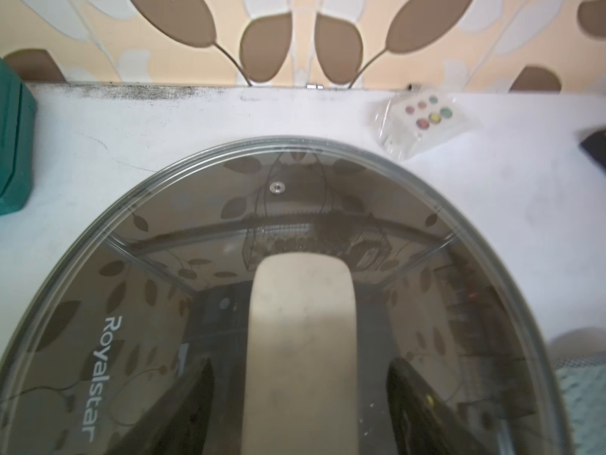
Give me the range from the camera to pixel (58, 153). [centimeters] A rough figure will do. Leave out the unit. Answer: 31
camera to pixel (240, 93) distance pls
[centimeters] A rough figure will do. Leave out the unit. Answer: 37
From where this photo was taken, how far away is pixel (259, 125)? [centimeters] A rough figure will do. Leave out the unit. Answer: 34
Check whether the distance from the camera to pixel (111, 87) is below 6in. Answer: Nope.
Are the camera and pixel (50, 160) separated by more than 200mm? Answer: Yep.
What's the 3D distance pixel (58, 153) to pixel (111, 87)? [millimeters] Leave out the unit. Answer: 118
